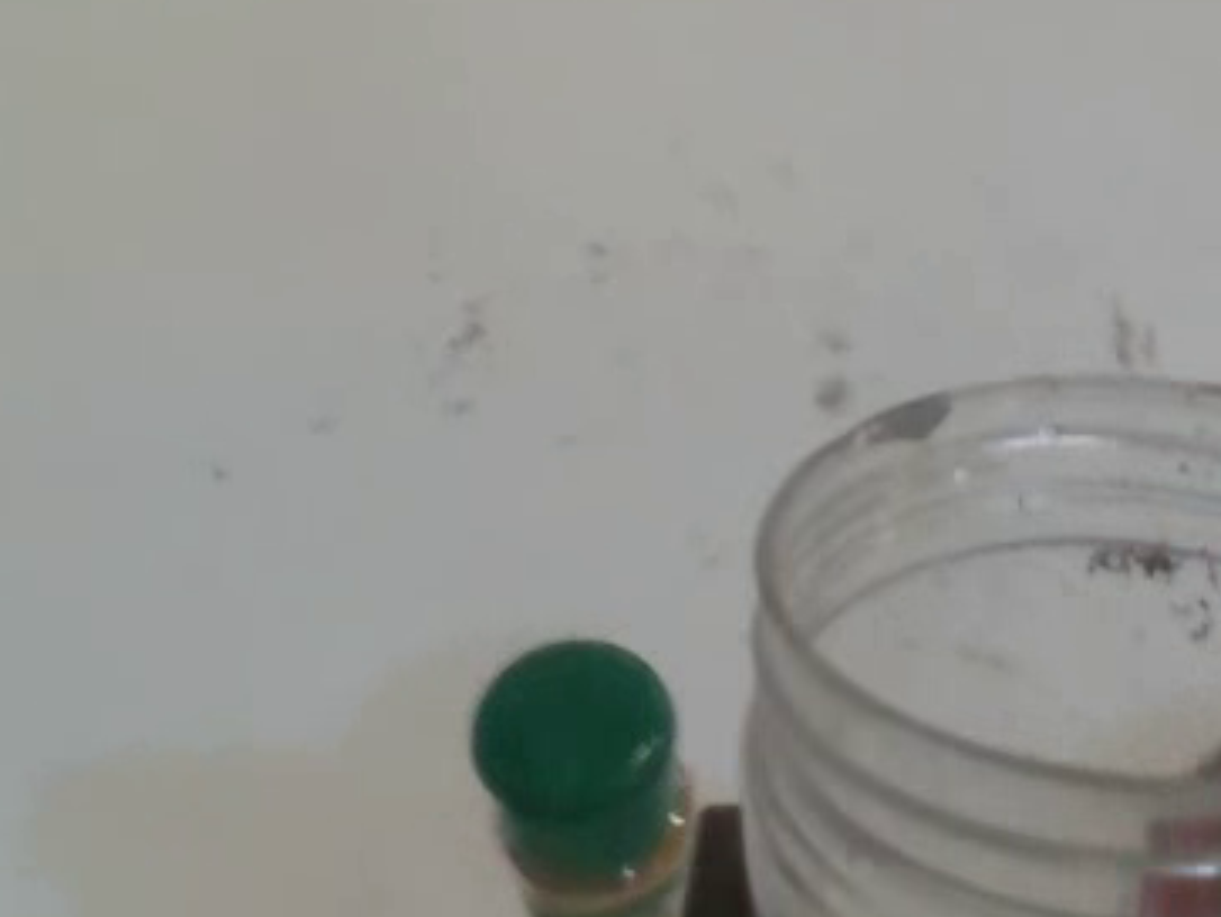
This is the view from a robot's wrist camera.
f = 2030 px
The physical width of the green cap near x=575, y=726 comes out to 3.4 cm.
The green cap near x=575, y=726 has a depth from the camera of 35.0 cm.
